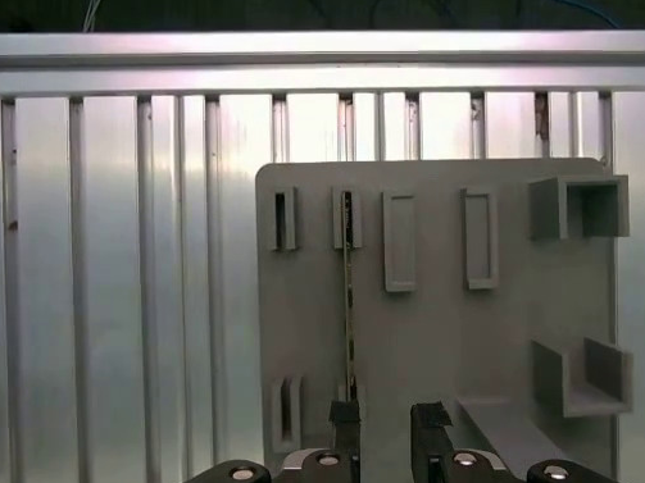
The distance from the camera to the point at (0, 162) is 0.308 m.
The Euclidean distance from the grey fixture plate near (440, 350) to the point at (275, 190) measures 0.133 m.
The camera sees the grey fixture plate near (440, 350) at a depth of 0.295 m.
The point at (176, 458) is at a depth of 0.309 m.
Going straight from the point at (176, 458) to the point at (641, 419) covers 0.284 m.
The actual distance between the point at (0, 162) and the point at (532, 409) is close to 0.348 m.
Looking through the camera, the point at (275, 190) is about 0.275 m away.
